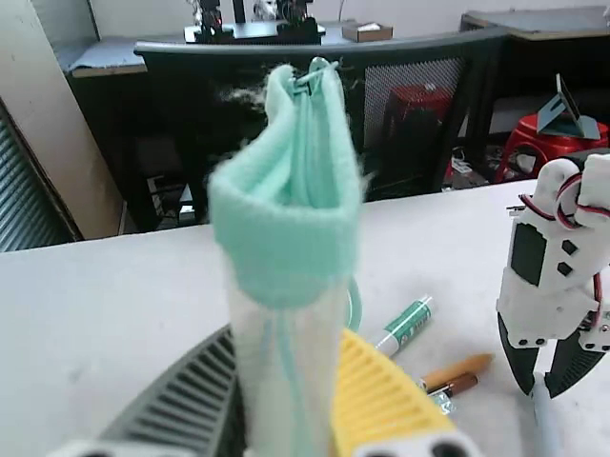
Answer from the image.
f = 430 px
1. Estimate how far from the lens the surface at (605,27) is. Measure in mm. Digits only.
1767
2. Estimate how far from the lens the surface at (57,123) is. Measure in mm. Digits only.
1094
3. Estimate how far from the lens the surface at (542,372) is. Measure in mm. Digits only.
327
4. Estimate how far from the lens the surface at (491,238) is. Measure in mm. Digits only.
475
